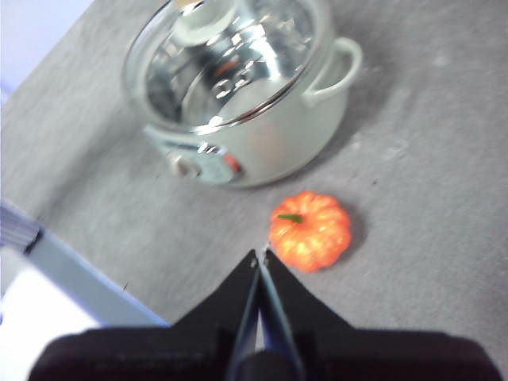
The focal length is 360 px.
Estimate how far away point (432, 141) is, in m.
0.406
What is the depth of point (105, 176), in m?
0.558
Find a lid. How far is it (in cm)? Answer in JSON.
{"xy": [209, 63], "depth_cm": 50.7}
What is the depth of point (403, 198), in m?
0.388
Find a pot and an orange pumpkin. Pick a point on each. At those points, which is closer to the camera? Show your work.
Pot: pixel (236, 83), depth ≈ 52.4 cm
Orange pumpkin: pixel (309, 229), depth ≈ 35.2 cm
Depths: 35.2 < 52.4
Closer: orange pumpkin
